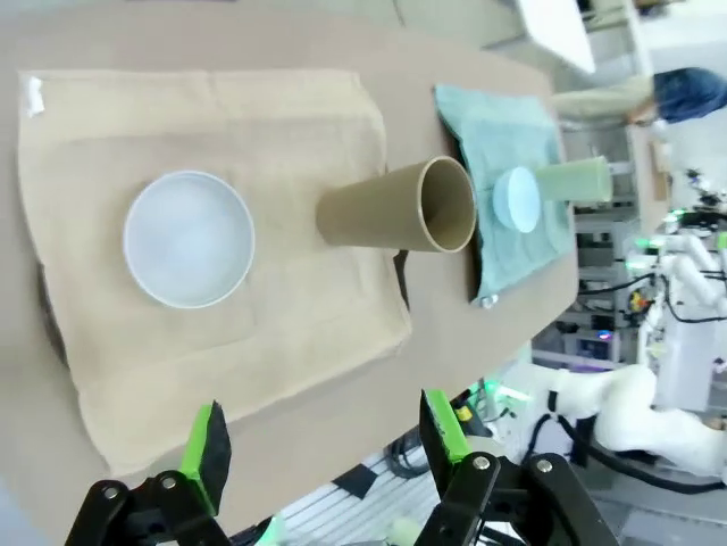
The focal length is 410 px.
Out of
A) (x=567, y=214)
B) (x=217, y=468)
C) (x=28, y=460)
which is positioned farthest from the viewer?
(x=567, y=214)

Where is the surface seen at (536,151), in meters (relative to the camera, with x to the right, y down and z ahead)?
(0.392, -0.279, 0.799)

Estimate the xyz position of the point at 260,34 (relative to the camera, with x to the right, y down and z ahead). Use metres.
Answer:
(-0.107, -0.282, 0.406)

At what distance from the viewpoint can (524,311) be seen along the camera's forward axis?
0.795m

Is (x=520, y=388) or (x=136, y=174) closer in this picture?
(x=136, y=174)

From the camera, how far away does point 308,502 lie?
2.131 feet

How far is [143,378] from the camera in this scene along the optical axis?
1.139ft

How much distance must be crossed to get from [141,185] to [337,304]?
26.0 cm

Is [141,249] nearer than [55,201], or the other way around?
[55,201]

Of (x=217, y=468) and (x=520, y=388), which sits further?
(x=520, y=388)

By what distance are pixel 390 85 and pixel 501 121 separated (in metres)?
0.268

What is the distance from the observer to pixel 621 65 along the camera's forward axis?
2528 mm

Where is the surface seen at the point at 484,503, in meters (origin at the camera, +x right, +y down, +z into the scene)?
(0.031, 0.053, 0.086)

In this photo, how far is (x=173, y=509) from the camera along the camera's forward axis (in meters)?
0.083

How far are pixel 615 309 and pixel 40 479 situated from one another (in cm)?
268.8

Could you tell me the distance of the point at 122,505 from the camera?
0.265 feet

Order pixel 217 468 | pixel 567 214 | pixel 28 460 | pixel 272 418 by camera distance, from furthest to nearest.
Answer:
pixel 567 214 > pixel 272 418 > pixel 28 460 > pixel 217 468

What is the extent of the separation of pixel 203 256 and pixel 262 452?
231 mm

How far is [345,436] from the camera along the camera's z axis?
0.512 meters

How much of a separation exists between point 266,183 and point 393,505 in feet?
2.326

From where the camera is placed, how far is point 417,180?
339 millimetres

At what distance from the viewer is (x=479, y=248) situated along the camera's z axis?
63.9cm

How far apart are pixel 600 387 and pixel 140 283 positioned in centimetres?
94.5
